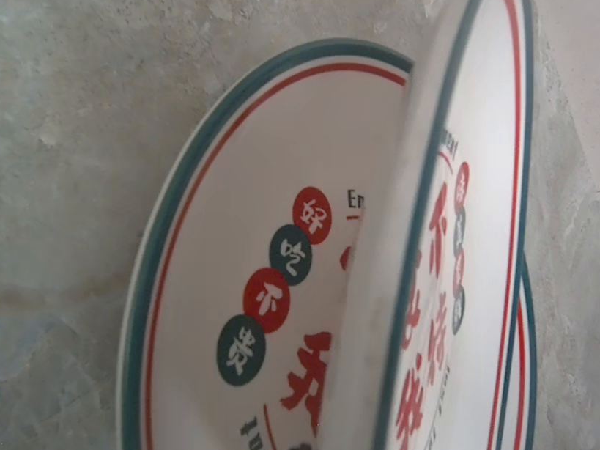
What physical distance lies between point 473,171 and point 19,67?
0.129m

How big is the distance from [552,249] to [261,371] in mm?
260

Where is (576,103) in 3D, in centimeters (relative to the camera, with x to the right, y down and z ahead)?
(23.9, -9.7, 40.6)

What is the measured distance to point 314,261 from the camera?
153mm

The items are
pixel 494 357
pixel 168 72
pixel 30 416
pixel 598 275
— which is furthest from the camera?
pixel 598 275

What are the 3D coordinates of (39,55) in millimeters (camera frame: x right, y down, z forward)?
(-64, -40, 122)

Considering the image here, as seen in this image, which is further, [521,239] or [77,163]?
[521,239]

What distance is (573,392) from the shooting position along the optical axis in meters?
0.321

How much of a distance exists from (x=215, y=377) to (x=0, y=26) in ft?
0.306

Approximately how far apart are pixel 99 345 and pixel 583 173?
379mm

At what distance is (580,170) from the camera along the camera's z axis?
372 millimetres

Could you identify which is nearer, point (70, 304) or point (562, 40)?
point (70, 304)

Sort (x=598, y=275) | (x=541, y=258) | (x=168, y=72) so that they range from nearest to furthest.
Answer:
1. (x=168, y=72)
2. (x=541, y=258)
3. (x=598, y=275)

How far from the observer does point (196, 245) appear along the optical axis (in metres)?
0.112

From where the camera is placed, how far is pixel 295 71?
133 millimetres

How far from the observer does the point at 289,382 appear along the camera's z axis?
0.142m

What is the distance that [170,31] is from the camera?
0.146m

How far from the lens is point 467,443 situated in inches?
7.51

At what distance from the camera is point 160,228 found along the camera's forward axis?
107mm

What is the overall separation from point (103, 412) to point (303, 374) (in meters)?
0.053

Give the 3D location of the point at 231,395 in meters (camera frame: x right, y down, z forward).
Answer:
(-0.017, 0.039, 0.126)

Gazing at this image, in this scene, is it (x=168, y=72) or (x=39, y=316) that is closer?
(x=39, y=316)

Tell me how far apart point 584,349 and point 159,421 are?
33.1 centimetres
